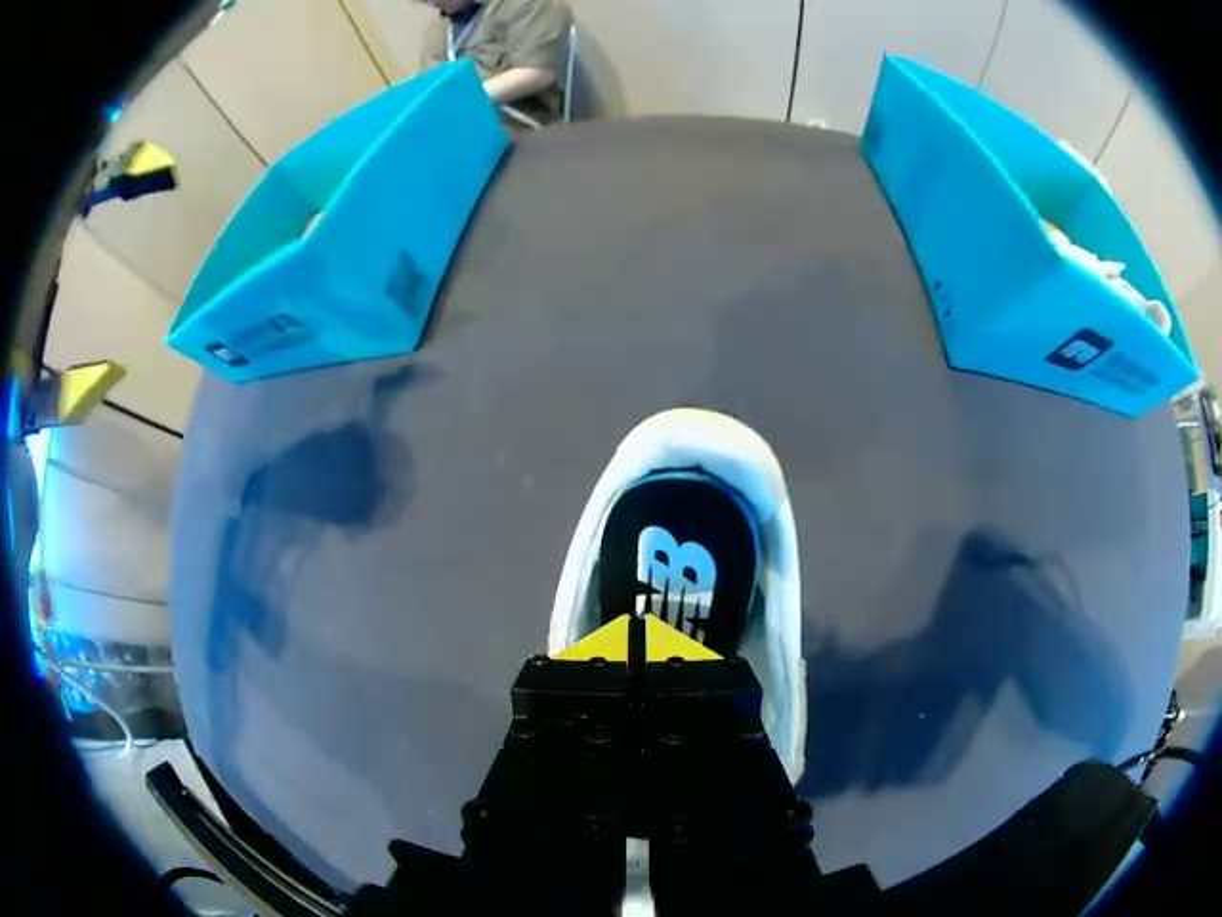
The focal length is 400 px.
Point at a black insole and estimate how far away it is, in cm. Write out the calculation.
Pixel: (676, 549)
Endpoints: (602, 537), (755, 577)
Size in the image = √((755 − 602)² + (577 − 537)²) = 158 px
Real size ≈ 5.5 cm
Distance = focal length × real size ÷ size in the image = 400 × 5.5 ÷ 158 = 13.9 cm
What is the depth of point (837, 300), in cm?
24.7
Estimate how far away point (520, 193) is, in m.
0.311
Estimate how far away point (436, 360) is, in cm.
27.1
